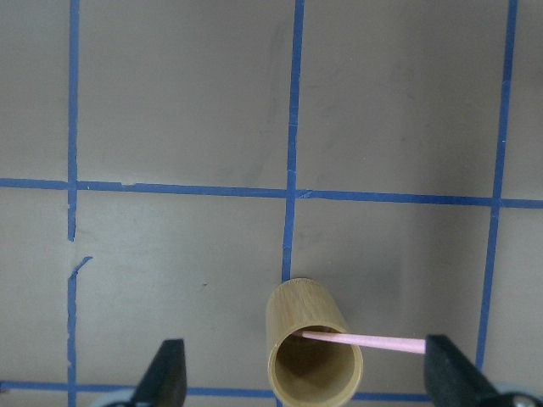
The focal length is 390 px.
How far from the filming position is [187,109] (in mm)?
436

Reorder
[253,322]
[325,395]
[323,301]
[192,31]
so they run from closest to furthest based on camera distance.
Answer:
[325,395]
[323,301]
[192,31]
[253,322]

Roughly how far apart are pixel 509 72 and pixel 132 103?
0.423 metres

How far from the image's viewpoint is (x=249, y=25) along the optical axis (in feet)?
1.407

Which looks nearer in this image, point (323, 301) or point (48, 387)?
point (323, 301)

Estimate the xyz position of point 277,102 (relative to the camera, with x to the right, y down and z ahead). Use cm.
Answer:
(0.1, -11.0, 43.7)

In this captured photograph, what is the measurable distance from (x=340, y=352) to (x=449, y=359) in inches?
10.77

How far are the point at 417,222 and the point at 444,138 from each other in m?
0.100

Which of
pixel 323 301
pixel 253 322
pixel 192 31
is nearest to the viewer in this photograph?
pixel 323 301

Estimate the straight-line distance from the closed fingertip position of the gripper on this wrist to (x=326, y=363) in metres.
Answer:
0.263

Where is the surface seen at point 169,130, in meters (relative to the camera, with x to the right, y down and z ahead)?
(-0.120, -0.079, 0.438)

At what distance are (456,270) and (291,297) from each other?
207 millimetres

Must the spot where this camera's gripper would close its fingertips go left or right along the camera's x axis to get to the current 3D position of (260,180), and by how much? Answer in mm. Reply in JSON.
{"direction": "left", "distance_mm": 30}

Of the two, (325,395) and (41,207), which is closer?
(325,395)

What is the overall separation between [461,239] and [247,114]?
0.287m

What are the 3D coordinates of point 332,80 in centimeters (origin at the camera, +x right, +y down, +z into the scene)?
(6.2, -13.5, 43.7)

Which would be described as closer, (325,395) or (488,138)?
(325,395)

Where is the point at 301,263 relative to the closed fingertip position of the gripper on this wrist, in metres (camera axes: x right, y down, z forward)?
(0.018, 0.012, 0.296)

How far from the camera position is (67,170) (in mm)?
440

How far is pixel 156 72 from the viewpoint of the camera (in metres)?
0.432

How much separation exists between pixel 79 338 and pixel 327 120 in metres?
0.383

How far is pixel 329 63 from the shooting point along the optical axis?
0.435 m

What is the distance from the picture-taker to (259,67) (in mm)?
433

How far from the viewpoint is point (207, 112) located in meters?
0.437

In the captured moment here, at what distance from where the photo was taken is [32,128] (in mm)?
434

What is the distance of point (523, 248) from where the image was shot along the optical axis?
0.460 meters

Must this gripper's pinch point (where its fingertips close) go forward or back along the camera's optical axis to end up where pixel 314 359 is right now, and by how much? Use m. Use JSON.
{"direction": "forward", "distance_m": 0.255}
